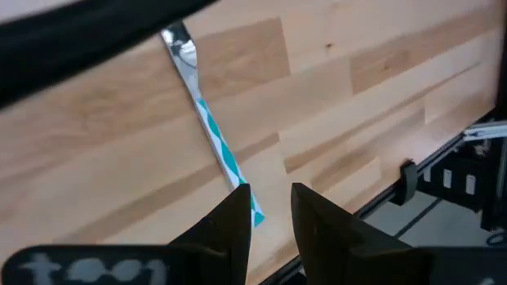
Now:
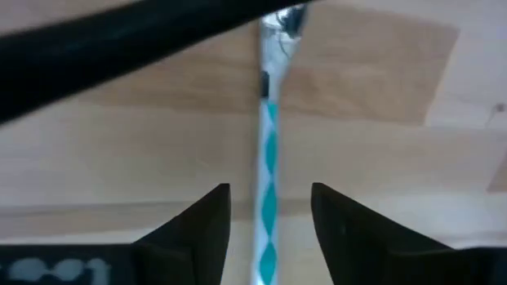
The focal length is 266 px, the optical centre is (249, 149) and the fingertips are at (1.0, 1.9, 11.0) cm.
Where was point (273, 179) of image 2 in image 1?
[222, 140]
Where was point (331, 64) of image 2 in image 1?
[222, 65]
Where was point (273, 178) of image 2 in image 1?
[222, 139]
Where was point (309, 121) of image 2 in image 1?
[226, 100]
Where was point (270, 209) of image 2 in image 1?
[230, 159]
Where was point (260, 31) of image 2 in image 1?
[174, 65]
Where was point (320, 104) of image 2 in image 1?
[228, 89]
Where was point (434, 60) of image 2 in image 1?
[275, 37]
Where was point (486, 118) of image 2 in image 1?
[325, 55]
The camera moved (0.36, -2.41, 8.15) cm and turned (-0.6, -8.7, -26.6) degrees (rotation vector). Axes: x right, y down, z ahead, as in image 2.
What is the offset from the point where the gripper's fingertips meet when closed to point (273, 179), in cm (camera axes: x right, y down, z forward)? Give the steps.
Same point in image 1: (222, 140)
Lens distortion: small
Without the rotation = (222, 140) rotated by (0.6, 8.7, 26.6) degrees = (269, 135)
Shift in y = 135 − 179 = -44 px
Pixels from centre = 135 − 149 = -14 px
Depth = (focal length × move down − pixels from centre × move ahead) ÷ shift = (266 × (-2.41) − (-14) × 8.15) ÷ (-44) = (-641.06 − (-114.1)) ÷ (-44) = -526.96 ÷ (-44) = 12.0 cm
Right of the camera = (x − centre x) × depth ÷ focal length = (273 − 249) × 12.0 ÷ 266 = 1.1 cm
Down from the camera = (y − centre y) × depth ÷ focal length = (179 − 149) × 12.0 ÷ 266 = 1.4 cm
From the fingertips = (right, down, depth) − fingertips = (1.1, 1.4, 12.0) − (1.0, 1.9, 11.0) = (0.1, -0.5, 1.0) cm
Between the fingers? maybe
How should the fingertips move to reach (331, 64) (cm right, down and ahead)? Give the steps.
Same point in image 1: (222, 65)
Lens distortion: small
Without the rotation = (222, 65) rotated by (0.6, 8.7, 26.6) degrees = (303, 67)
Shift in x = 303 − 331 = -28 px
Pixels from centre = 303 − 249 = 54 px
Depth = (focal length × move right − pixels from centre × move ahead) ÷ shift = (266 × 0.36 − 54 × 8.15) ÷ (-28) = (95.76 − 440.1) ÷ (-28) = -344.34 ÷ (-28) = 12.3 cm
Right of the camera = (x − centre x) × depth ÷ focal length = (331 − 249) × 12.3 ÷ 266 = 3.8 cm
Down from the camera = (y − centre y) × depth ÷ focal length = (64 − 149) × 12.3 ÷ 266 = -3.9 cm
From the fingertips = (right, down, depth) − fingertips = (3.8, -3.9, 12.3) − (1.0, 1.9, 11.0) = (2.8, -5.8, 1.3) cm
Between the fingers? no
